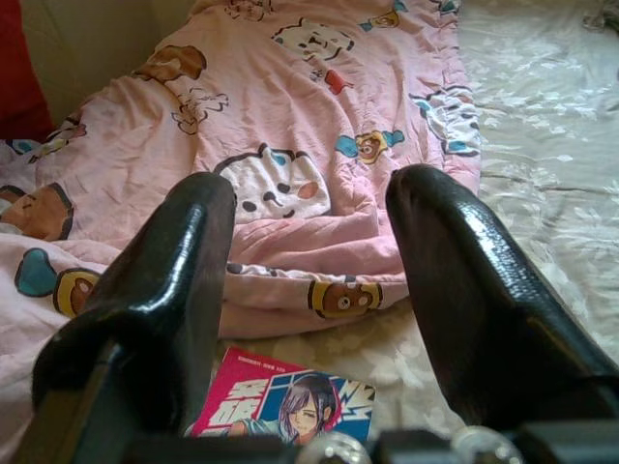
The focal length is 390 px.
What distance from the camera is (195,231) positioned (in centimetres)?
6.7

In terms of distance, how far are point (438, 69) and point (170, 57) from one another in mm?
561

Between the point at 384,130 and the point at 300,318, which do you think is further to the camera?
the point at 384,130

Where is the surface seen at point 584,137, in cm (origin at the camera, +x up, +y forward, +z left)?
(15.6, 65.5, -46.0)

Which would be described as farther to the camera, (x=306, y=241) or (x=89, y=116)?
(x=89, y=116)

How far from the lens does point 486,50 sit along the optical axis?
87.8cm

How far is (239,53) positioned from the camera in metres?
0.84

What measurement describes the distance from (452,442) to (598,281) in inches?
20.27

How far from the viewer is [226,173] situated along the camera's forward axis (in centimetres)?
56.7

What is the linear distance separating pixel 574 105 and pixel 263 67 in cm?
59.6

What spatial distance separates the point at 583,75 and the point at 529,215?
0.47 m

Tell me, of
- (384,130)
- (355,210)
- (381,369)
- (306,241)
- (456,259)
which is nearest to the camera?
(456,259)

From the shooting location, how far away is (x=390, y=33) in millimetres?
899

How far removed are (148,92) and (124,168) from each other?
0.763ft

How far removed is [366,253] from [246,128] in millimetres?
334

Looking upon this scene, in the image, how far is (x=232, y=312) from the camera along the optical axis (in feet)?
1.27

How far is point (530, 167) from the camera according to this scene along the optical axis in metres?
0.60

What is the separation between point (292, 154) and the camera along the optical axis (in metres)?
0.59

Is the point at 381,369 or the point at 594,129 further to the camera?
the point at 594,129

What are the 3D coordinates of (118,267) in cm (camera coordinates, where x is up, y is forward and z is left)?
(-0.6, 6.3, 3.1)

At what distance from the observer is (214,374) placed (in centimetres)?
37.7

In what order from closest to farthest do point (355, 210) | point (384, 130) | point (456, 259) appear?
1. point (456, 259)
2. point (355, 210)
3. point (384, 130)

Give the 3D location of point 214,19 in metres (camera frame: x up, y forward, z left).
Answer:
(0.524, 0.969, 0.237)
